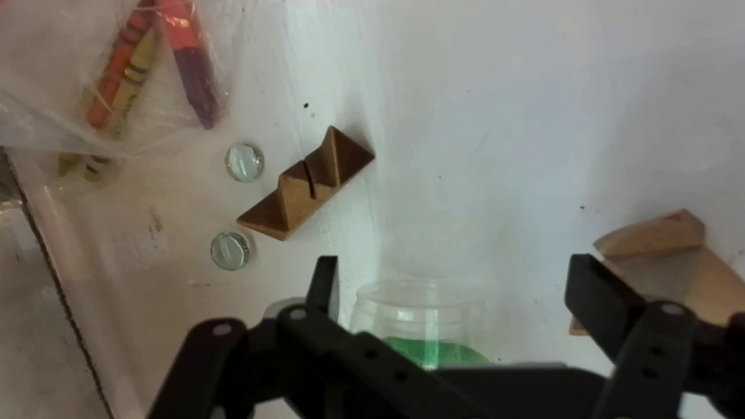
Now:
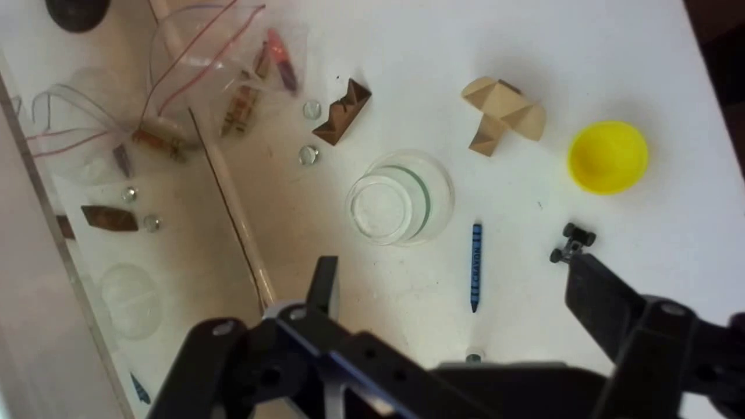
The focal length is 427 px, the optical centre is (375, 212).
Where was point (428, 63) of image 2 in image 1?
[512, 119]
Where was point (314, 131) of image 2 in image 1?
[243, 221]
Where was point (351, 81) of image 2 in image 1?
[334, 132]
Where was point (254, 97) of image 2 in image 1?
[126, 107]
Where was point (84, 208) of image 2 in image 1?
out of view
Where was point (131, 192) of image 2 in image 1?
out of view
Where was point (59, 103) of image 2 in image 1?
out of view
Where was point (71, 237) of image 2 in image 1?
out of view
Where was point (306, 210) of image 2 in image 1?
hidden
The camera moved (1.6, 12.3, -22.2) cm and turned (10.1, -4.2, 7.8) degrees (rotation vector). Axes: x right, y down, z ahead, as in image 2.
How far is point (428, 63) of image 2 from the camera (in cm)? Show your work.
Same point in image 1: (512, 119)
Lens distortion: small
With the camera's turn undone = (512, 119) rotated by (-10.1, 4.2, -7.8) degrees = (534, 174)
Parallax in y = 174 - 63 = 111 px
Pixels from centre = 174 - 212 = -38 px
Depth = (focal length × move down - pixels from centre × move ahead) / parallax = (427 × 12.3 - (-38) × (-22.2)) / 111 = (5252.1 - 843.6) / 111 = 4408.5 / 111 = 39.7 cm
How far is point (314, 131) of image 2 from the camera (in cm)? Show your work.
Same point in image 1: (243, 221)
Lens distortion: small
With the camera's turn undone = (243, 221) rotated by (-10.1, 4.2, -7.8) degrees = (282, 312)
Parallax in y = 312 - 131 = 181 px
Pixels from centre = 312 - 212 = 100 px
Depth = (focal length × move down - pixels from centre × move ahead) / parallax = (427 × 12.3 - 100 × (-22.2)) / 181 = (5252.1 - (-2220)) / 181 = 7472.1 / 181 = 41.3 cm
